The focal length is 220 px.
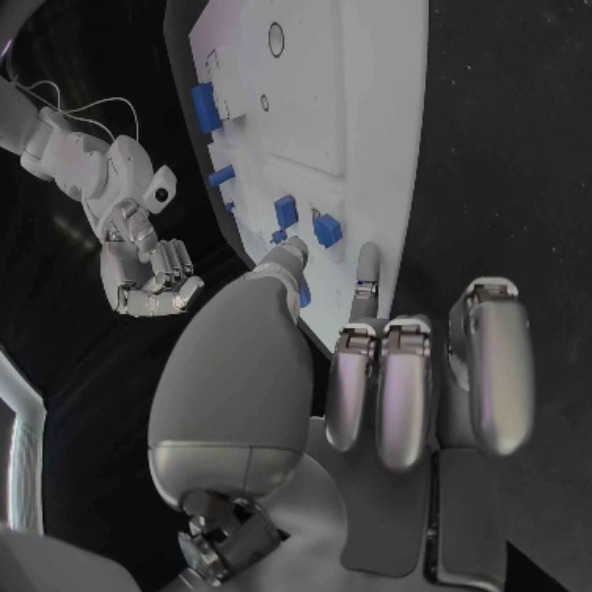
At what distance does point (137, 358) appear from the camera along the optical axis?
895 mm

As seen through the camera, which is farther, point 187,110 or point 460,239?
point 187,110

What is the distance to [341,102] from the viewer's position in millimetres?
107

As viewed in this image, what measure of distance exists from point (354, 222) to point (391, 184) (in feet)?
0.143

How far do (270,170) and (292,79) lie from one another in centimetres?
9.1

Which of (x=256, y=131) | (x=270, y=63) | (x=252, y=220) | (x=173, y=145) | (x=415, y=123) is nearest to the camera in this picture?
(x=415, y=123)

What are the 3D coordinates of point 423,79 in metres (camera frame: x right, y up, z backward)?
(0.057, 0.082, -0.069)

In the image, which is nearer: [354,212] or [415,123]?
[415,123]

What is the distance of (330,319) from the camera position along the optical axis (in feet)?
0.852

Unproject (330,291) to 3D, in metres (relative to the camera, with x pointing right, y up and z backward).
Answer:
(0.037, 0.004, -0.227)

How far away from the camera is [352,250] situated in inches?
6.58

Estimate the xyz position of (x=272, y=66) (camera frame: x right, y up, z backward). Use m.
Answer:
(-0.022, 0.142, -0.130)

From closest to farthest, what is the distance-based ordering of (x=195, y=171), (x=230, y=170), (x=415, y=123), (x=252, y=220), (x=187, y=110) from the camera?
(x=415, y=123) → (x=230, y=170) → (x=252, y=220) → (x=187, y=110) → (x=195, y=171)

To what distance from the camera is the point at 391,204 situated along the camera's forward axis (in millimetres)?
118

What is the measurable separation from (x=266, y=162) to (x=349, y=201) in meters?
0.119

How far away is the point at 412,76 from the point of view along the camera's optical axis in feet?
0.231

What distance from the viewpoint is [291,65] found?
11.5cm

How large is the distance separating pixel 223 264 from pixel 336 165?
1131 millimetres

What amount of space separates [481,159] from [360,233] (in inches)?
3.67

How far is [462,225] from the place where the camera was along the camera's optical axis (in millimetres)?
88

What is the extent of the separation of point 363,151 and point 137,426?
1147mm

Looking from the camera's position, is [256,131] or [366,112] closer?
[366,112]

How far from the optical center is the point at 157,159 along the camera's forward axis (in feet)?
2.507
